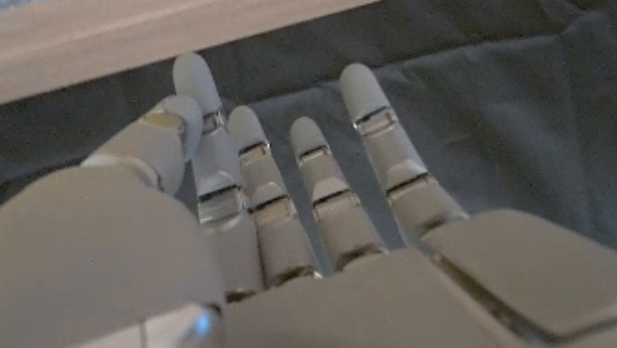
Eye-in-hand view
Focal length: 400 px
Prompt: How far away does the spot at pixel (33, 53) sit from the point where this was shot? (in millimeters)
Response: 291

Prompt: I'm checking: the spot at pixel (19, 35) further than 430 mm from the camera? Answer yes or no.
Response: no

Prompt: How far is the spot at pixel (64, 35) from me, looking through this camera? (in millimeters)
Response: 276

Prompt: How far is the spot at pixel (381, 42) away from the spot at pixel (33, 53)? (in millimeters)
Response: 359

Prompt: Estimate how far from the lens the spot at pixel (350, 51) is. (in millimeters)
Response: 482

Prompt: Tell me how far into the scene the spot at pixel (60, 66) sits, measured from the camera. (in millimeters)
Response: 350

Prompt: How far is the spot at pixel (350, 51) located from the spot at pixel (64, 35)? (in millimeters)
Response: 307

